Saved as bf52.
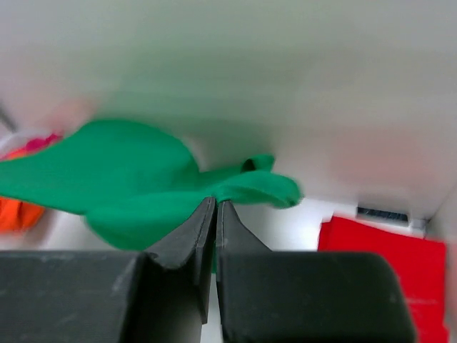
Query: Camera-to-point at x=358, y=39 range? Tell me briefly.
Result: Approximately 39.8 centimetres.
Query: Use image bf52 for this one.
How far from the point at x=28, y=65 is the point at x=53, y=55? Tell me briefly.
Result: Roughly 9.9 centimetres in a straight line.
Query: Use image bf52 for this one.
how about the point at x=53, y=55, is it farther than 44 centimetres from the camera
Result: yes
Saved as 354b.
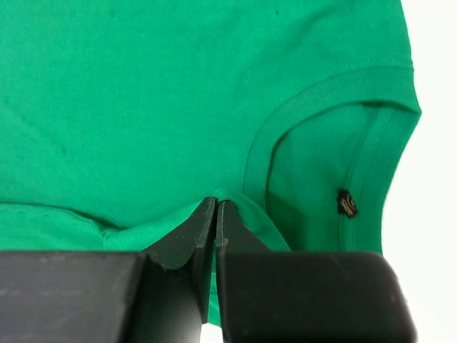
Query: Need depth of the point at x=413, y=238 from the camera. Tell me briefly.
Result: Looks like 18.0 centimetres.
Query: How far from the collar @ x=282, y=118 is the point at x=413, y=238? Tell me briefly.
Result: ~11.6 centimetres
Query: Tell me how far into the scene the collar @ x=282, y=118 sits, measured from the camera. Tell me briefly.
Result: The camera is 19.0 centimetres from the collar @ x=282, y=118.
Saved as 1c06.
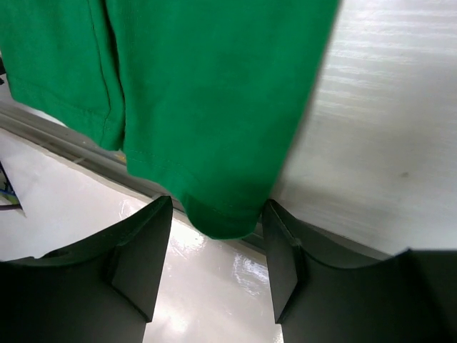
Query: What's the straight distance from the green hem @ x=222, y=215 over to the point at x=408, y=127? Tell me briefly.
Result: They're about 9.3 centimetres apart.
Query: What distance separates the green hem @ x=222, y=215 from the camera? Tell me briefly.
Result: Approximately 15.0 centimetres.
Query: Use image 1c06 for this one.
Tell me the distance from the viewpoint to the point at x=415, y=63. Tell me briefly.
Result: 9.1 centimetres or so.
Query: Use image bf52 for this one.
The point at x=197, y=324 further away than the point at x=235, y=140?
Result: no
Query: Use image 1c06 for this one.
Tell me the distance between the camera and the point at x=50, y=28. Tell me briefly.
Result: Roughly 16.7 centimetres from the viewpoint.
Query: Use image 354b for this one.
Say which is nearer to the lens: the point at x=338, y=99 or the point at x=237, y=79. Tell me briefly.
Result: The point at x=338, y=99 is the nearer one.
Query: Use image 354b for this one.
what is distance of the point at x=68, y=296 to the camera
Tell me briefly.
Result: Around 3.2 centimetres.
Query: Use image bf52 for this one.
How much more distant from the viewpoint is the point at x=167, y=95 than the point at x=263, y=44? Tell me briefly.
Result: by 13.3 centimetres
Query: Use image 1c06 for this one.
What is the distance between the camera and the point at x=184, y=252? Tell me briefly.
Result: I'd estimate 21.1 centimetres.
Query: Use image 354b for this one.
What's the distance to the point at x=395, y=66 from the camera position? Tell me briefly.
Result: The depth is 15.7 centimetres.
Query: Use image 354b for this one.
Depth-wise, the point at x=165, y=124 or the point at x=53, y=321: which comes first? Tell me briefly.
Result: The point at x=53, y=321.
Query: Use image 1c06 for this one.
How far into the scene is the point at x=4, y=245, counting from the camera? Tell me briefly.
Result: Its depth is about 51.7 centimetres.
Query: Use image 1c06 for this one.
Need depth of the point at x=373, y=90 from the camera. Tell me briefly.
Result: Around 10.1 centimetres.
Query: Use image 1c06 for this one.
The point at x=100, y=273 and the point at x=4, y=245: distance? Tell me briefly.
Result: Around 60.1 centimetres, point to point.
